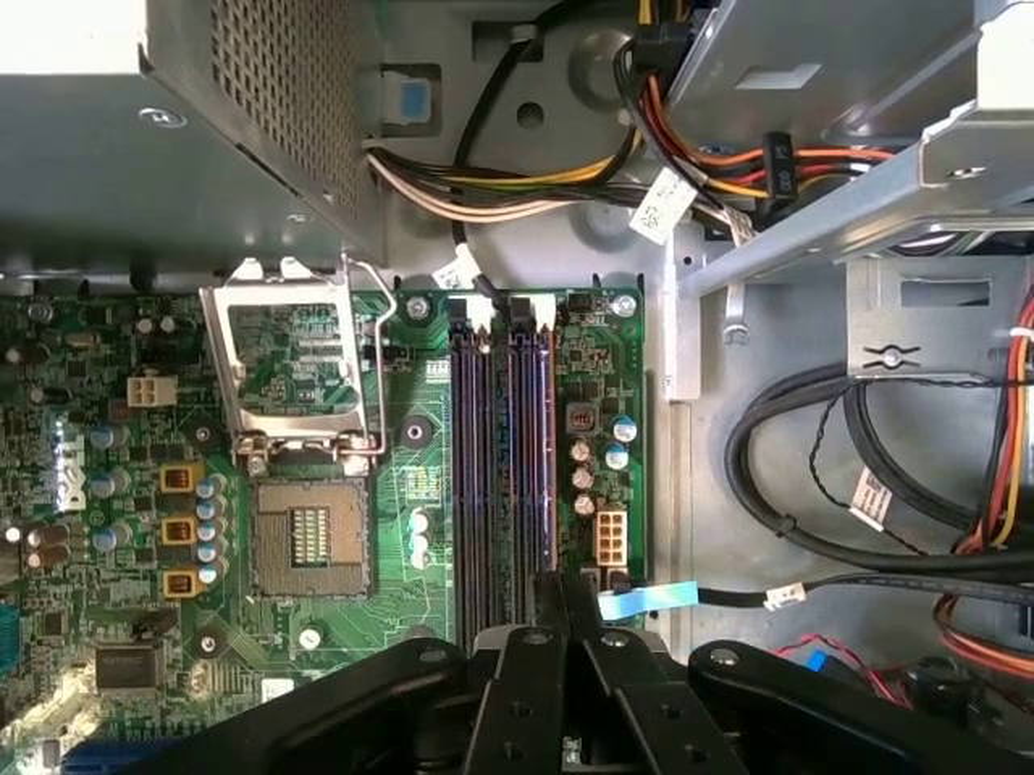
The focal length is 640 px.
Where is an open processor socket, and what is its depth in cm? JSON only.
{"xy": [309, 535], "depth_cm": 22.4}
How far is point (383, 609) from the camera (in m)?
0.23
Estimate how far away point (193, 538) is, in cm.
21.6
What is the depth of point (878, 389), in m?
0.23
